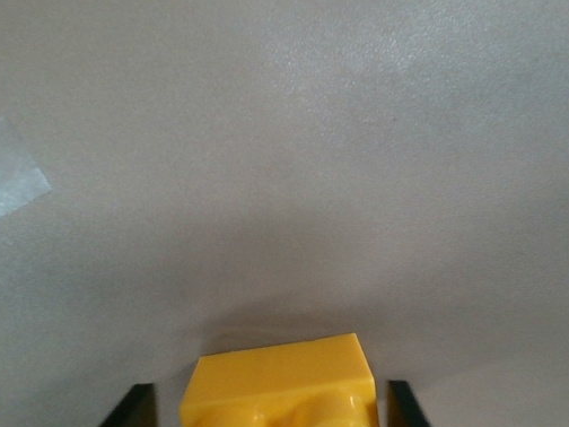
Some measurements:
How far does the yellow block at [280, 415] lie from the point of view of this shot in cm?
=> 13.6
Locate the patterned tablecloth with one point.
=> No patterned tablecloth visible.
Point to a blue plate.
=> Blue plate not visible.
